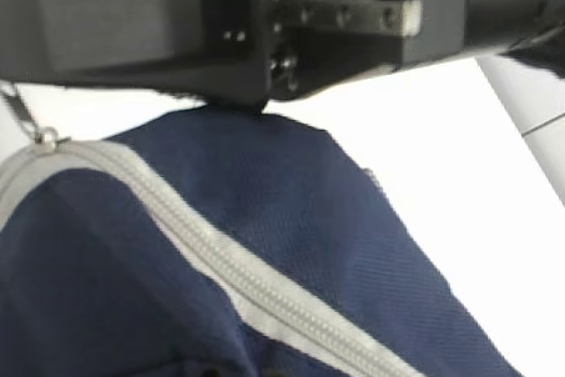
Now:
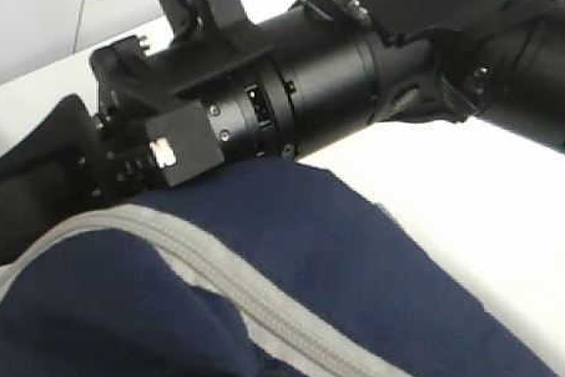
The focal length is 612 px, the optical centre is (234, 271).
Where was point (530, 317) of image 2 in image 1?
[466, 304]
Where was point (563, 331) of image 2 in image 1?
[489, 323]
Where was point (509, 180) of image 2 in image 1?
[480, 176]
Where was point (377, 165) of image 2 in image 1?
[372, 124]
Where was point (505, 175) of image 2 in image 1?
[478, 171]
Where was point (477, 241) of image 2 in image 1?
[439, 223]
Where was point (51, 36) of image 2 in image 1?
out of view
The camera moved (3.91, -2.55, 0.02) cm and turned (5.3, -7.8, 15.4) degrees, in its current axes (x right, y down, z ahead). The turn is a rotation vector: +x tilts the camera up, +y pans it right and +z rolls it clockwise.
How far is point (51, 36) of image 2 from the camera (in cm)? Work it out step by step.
Same point in image 1: out of view, so can't triangulate
Depth ≈ 46.1 cm
